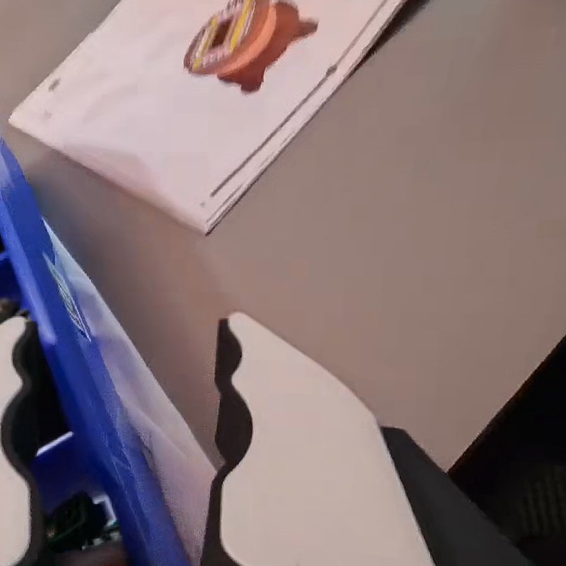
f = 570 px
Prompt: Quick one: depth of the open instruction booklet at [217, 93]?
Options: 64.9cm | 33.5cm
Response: 33.5cm

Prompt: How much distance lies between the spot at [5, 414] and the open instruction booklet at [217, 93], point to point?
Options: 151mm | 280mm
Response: 280mm

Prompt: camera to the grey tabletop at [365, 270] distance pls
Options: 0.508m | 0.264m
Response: 0.264m

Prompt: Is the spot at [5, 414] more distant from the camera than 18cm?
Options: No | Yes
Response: No

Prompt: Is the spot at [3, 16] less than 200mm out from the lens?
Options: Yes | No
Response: No

